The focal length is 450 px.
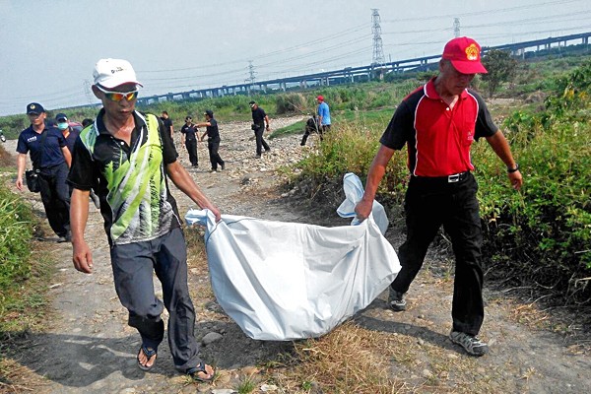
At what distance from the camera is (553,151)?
11.3 ft

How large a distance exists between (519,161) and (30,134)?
538 cm

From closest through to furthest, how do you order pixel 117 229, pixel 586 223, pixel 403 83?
pixel 117 229 < pixel 586 223 < pixel 403 83

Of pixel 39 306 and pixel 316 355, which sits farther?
pixel 39 306

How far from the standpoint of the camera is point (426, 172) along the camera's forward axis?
2.47 meters

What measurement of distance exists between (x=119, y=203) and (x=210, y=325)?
51.6 inches

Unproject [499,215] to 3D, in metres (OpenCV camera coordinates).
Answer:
(1.57, 0.14, 3.46)

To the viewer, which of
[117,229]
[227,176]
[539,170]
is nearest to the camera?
[117,229]

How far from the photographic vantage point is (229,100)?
152 feet

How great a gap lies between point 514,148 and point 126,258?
3.39m

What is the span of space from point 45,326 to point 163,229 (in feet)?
5.81

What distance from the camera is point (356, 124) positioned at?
6.25 meters

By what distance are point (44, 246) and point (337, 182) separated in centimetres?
370

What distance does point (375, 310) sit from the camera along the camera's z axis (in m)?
3.13

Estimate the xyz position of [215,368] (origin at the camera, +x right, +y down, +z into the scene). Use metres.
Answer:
(-0.48, 1.02, 2.66)

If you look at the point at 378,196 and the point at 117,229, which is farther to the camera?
the point at 378,196

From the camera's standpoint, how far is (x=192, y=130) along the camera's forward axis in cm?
1091

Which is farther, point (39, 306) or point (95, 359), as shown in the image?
point (39, 306)

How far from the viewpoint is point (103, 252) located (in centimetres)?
521

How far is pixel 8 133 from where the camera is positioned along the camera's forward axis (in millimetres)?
44844

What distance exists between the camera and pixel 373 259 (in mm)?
2654

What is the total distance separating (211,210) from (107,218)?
1.81 feet

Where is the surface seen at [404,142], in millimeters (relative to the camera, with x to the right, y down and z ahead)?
(600, -301, 2480)
